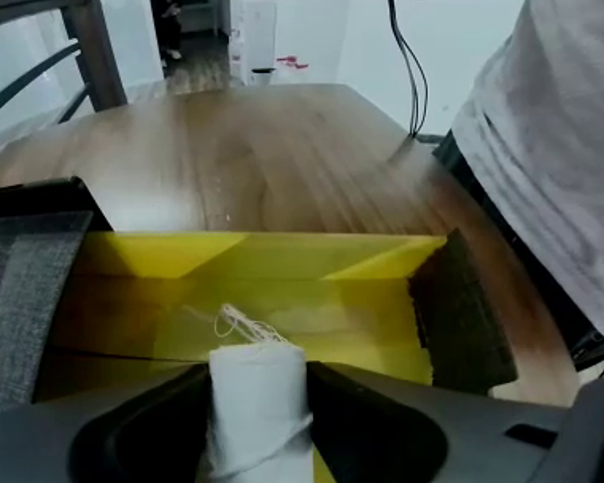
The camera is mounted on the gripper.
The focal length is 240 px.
camera proximity the wooden table located at (223,156) vs the spot at pixel (53,107)	the wooden table located at (223,156)
the open yellow box located at (258,278) z-depth	149 mm
Euclidean distance the wooden table located at (223,156) to the spot at pixel (374,159)	154 mm
the spot at pixel (309,89) z-depth	341 mm
viewer distance to the spot at pixel (409,278)	168 mm
